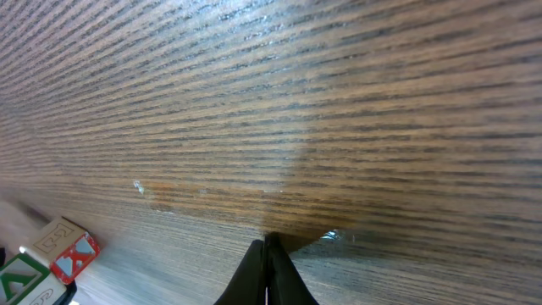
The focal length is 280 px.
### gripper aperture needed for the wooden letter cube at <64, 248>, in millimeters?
around 40 millimeters

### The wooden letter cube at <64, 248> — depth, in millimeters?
around 186 millimeters

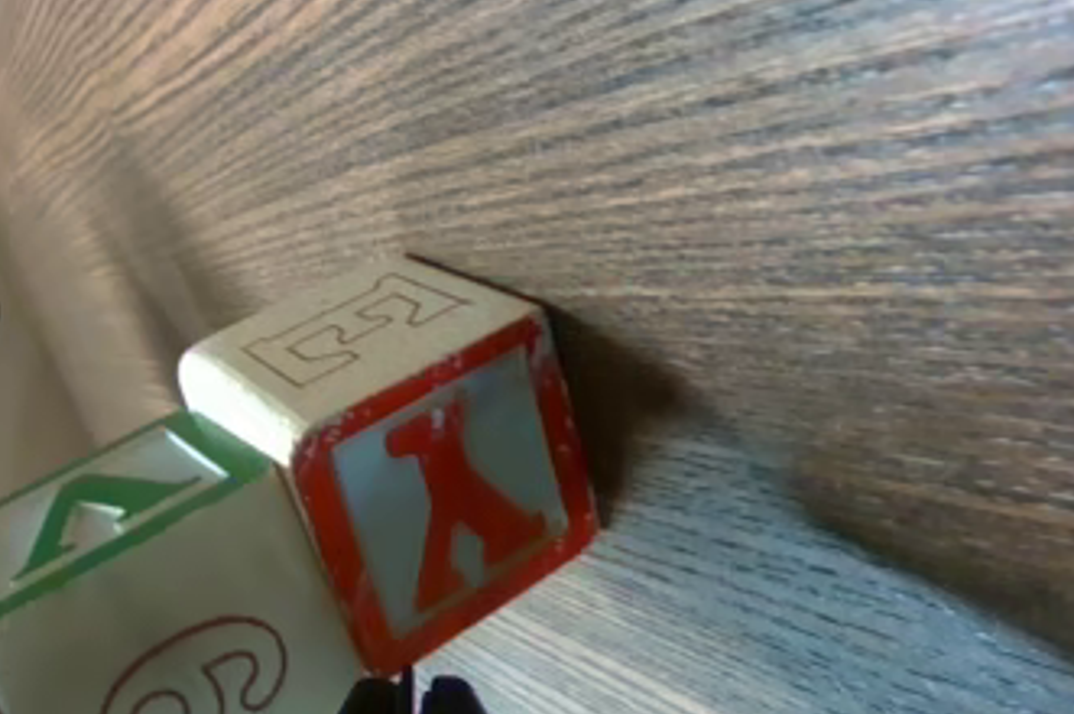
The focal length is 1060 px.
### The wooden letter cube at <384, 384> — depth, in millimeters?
around 97 millimeters

